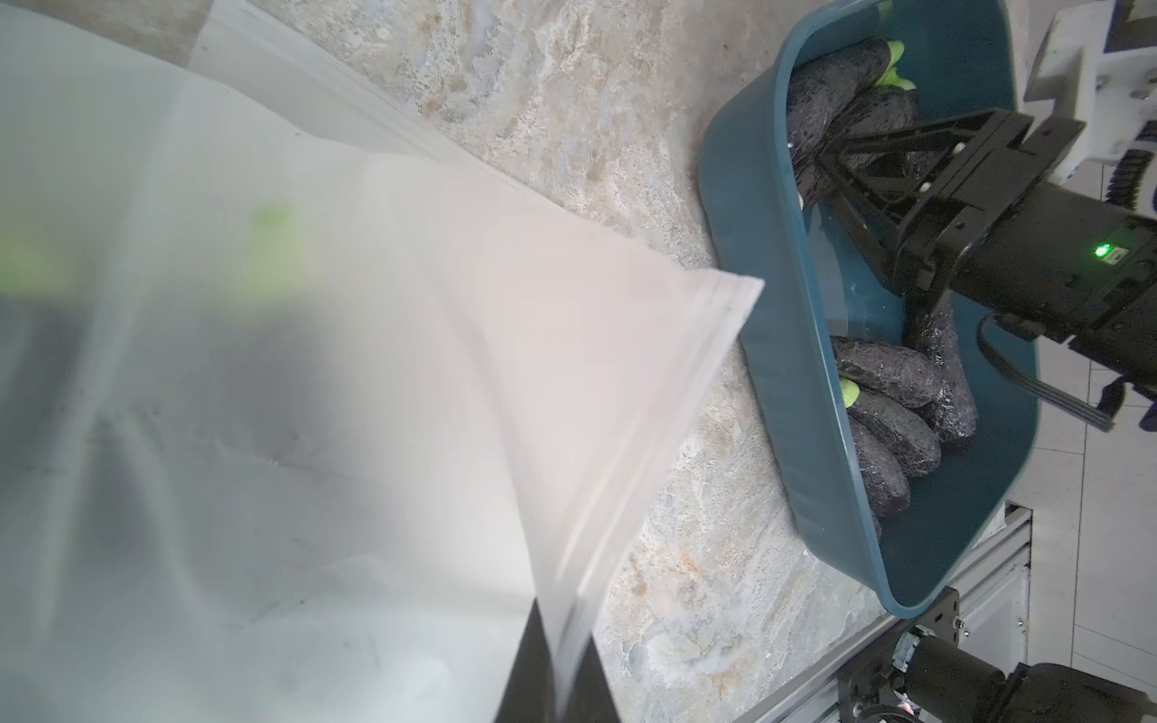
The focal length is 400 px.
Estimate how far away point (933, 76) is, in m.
0.30
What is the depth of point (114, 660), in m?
0.14
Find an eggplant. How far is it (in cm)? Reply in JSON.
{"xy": [893, 370], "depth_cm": 30.1}
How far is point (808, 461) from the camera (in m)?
0.26
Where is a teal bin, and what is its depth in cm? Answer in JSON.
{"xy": [918, 535], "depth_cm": 31.7}
